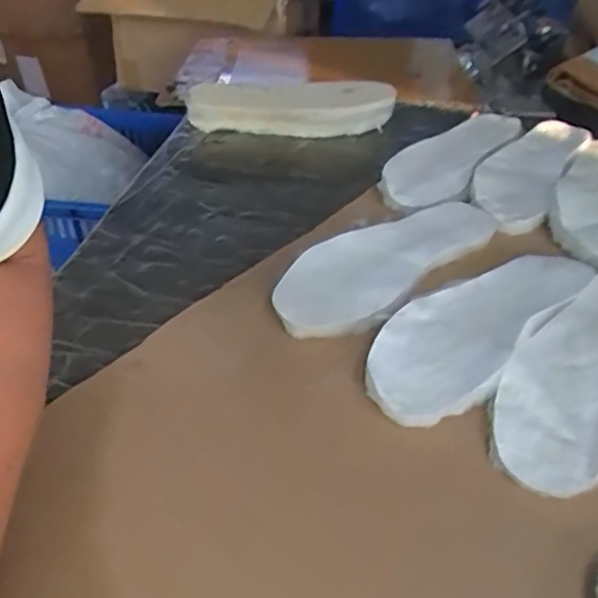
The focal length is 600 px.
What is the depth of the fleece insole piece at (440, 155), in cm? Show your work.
Opposite edges: (381, 193), (521, 126)
Real span ≈ 18.0 cm
Span in the image = √((521 − 381)² + (193 − 126)²) = 155 px
Distance from the camera = focal length × real span / span in the image = 600 × 18.0 / 155 = 69.7 cm
